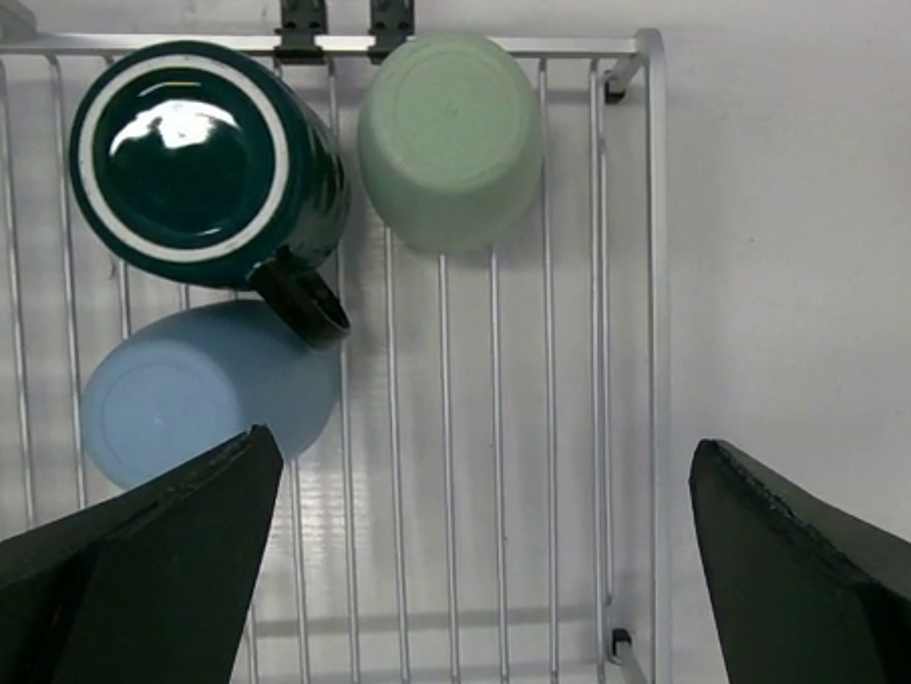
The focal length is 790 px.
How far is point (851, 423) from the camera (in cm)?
43.3
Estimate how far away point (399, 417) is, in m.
0.41
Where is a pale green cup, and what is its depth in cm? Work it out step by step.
Location: (453, 139)
Opposite edges: (356, 143), (541, 143)
Apparent span = 541 - 356 = 185 px
Physical span ≈ 6.1 cm
Depth = focal length * physical span / apparent span = 790 * 6.1 / 185 = 26.0 cm
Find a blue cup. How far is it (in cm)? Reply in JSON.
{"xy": [206, 421], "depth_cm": 24.9}
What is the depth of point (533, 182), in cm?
28.8
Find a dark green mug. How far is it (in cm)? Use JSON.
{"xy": [196, 149], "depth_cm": 26.3}
